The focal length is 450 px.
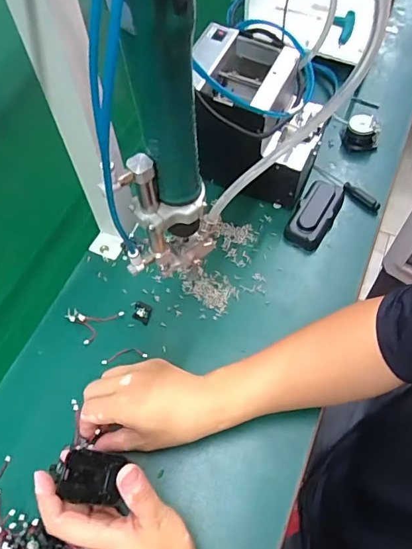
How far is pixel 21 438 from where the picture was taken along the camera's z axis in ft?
1.634

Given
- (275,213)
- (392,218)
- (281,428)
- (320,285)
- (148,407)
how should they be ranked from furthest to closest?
(392,218), (275,213), (320,285), (281,428), (148,407)

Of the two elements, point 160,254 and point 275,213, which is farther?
point 275,213

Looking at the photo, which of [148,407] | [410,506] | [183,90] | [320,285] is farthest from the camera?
[320,285]

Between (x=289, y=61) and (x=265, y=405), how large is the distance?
1.362 feet

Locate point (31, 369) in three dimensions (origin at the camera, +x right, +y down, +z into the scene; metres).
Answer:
(-0.200, 0.111, 0.535)

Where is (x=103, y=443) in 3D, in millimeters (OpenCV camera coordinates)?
(-105, 176, 467)

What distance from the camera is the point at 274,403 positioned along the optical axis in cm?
44.4

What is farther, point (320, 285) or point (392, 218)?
point (392, 218)

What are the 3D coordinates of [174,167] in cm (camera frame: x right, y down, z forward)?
(-2.0, -6.9, 30.7)

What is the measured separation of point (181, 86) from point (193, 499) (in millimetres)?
390

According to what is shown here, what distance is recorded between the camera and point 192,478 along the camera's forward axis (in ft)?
1.532

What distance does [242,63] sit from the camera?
2.017 feet

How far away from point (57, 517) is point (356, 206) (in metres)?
0.510

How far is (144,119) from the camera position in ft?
0.909

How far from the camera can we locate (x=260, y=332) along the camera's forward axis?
54.6 centimetres

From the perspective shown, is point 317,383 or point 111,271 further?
point 111,271

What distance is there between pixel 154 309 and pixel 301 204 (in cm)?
24.3

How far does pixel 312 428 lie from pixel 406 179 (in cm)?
131.5

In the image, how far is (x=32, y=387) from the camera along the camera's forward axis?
528 mm

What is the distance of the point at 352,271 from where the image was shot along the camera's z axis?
0.574m

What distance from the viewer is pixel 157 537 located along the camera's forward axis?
381 mm

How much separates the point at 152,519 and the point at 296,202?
42.1 centimetres
